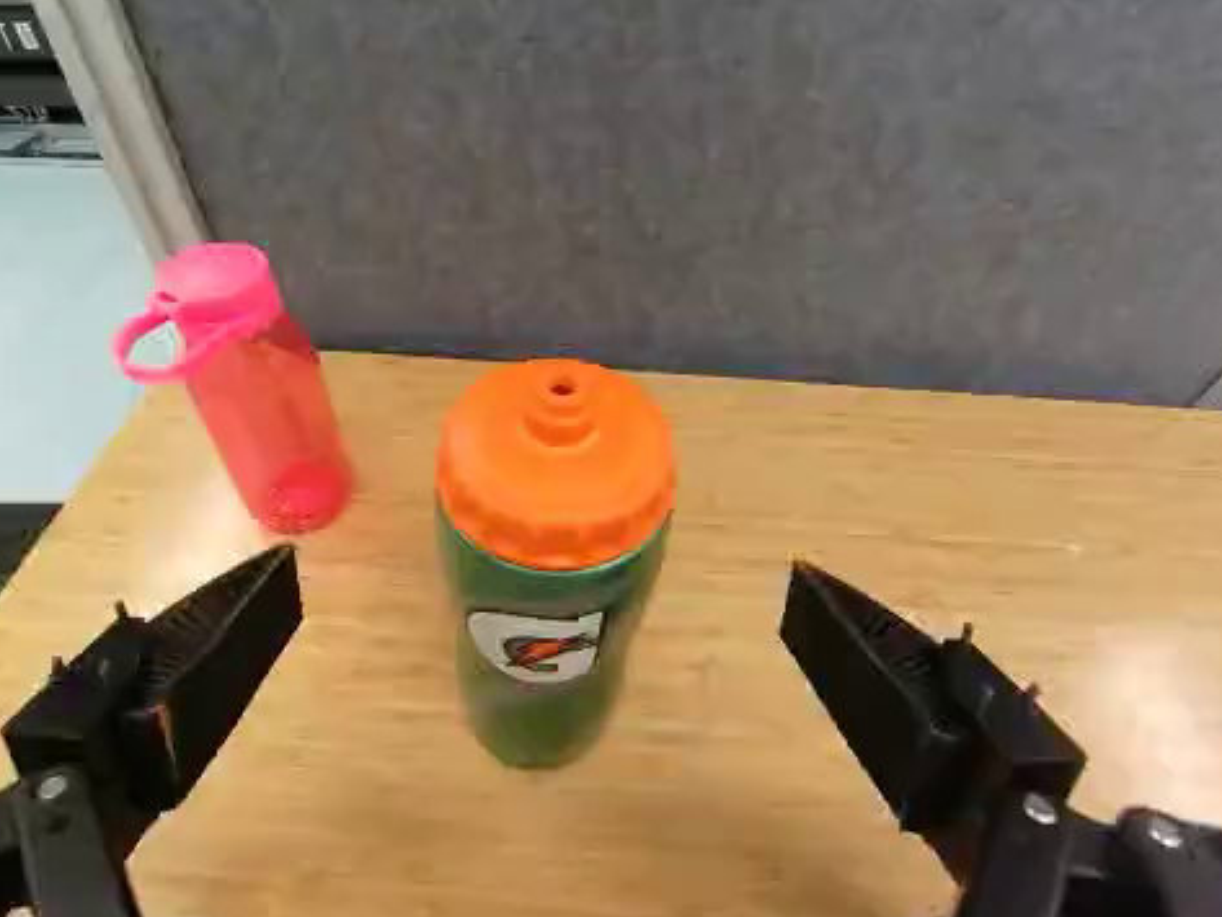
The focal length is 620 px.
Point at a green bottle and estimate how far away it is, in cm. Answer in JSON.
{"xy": [554, 463], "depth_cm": 16.1}
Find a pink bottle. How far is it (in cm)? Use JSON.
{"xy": [249, 368], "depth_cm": 29.5}
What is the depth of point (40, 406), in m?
1.41
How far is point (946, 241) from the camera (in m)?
0.43
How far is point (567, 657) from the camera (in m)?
0.20
